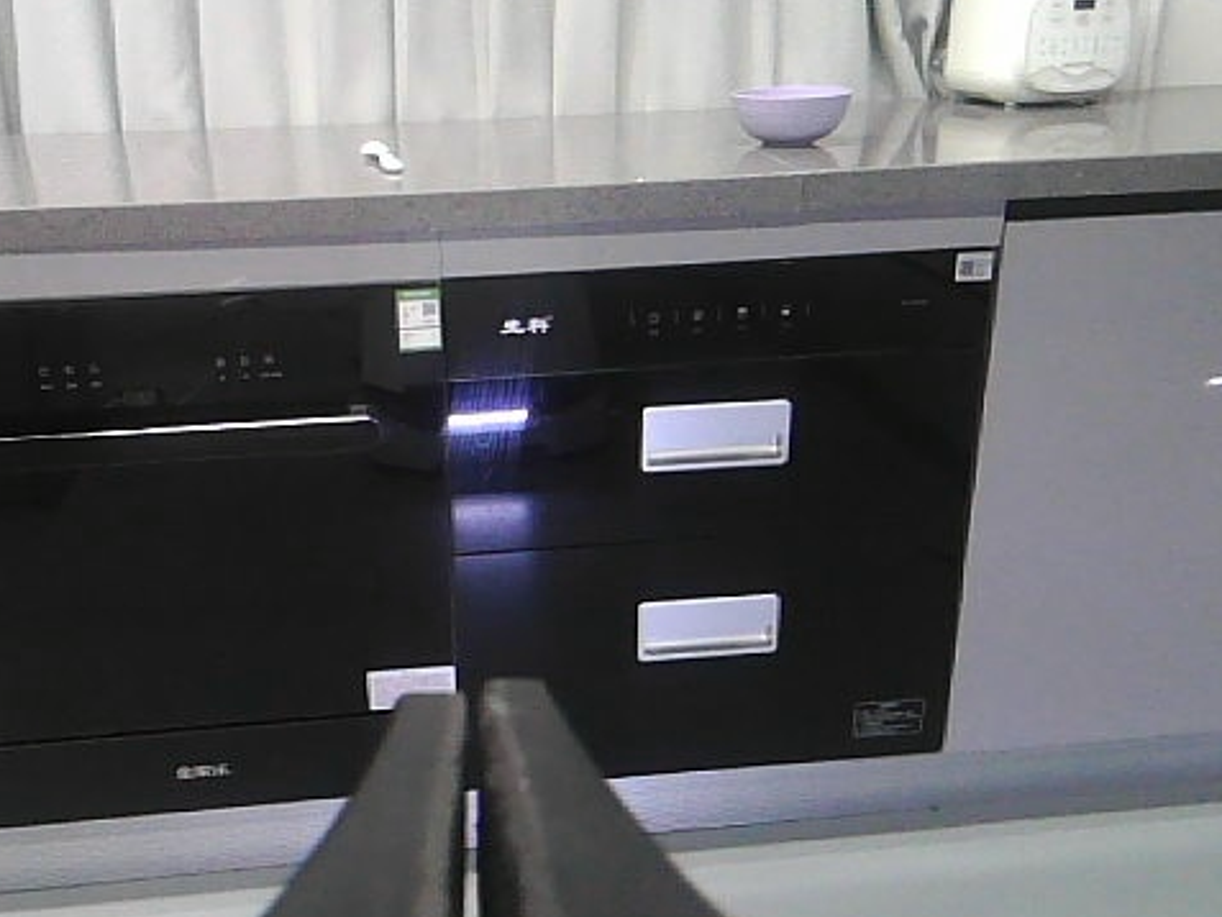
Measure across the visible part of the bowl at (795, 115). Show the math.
Actual size ≈ 11.0 cm
Edges: (739, 115), (841, 115)
Size in pixels = 841 - 739 = 102 px
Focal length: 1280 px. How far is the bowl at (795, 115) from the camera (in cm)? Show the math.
Distance = focal length × actual size / size in pixels = 1280 × 11.0 / 102 = 138.0 cm
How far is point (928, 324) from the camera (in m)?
1.362
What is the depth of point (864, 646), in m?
1.505
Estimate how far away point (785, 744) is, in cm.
154.9
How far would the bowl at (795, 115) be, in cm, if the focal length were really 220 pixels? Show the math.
Distance = focal length × actual size / size in pixels = 220 × 11.0 / 102 = 23.7 cm
